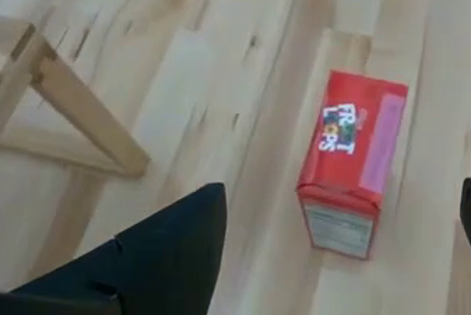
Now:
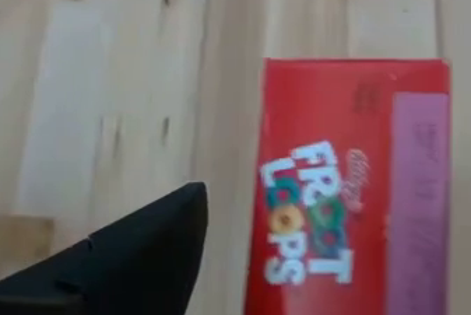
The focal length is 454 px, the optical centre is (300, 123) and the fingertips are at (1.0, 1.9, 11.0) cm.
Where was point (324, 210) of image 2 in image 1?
[347, 128]
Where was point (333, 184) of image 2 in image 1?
[352, 119]
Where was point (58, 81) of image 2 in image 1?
[172, 76]
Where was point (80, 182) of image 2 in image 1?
[173, 139]
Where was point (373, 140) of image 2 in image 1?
[371, 107]
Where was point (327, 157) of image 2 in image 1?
[351, 109]
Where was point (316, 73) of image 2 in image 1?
[353, 81]
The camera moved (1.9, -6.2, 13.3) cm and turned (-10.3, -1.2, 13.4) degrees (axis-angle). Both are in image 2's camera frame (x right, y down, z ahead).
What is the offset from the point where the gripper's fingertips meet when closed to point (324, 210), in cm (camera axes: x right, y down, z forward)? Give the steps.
In image 1: (347, 128)
Lens distortion: small
Corrected for the turn = (347, 128) rotated by (10.3, 1.2, -13.4) degrees = (348, 34)
Disparity in y = 34 - 210 = -176 px
Pixels from centre = 34 - 123 = -89 px
Depth = (focal length * move down - pixels from centre * move ahead) / disparity = (454 * (-6.2) - (-89) * 13.3) / (-176) = (-2814.8 - (-1183.7)) / (-176) = -1631.1 / (-176) = 9.3 cm
Right of the camera = (x - centre x) * depth / focal length = (324 - 300) * 9.3 / 454 = 0.5 cm
Down from the camera = (y - centre y) * depth / focal length = (210 - 123) * 9.3 / 454 = 1.8 cm
From the fingertips = (right, down, depth) - fingertips = (0.5, 1.8, 9.3) - (1.0, 1.9, 11.0) = (-0.5, -0.1, -1.7) cm
Between the fingers? yes
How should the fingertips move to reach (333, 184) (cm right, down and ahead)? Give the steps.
In image 1: (352, 119)
Lens distortion: small
Corrected for the turn = (352, 119) rotated by (10.3, 1.2, -13.4) degrees = (351, 24)
Disparity in y = 24 - 184 = -160 px
Pixels from centre = 24 - 123 = -99 px
Depth = (focal length * move down - pixels from centre * move ahead) / disparity = (454 * (-6.2) - (-99) * 13.3) / (-160) = (-2814.8 - (-1316.7)) / (-160) = -1498.1 / (-160) = 9.4 cm
Right of the camera = (x - centre x) * depth / focal length = (333 - 300) * 9.4 / 454 = 0.7 cm
Down from the camera = (y - centre y) * depth / focal length = (184 - 123) * 9.4 / 454 = 1.3 cm
From the fingertips = (right, down, depth) - fingertips = (0.7, 1.3, 9.4) - (1.0, 1.9, 11.0) = (-0.3, -0.6, -1.6) cm
Between the fingers? maybe
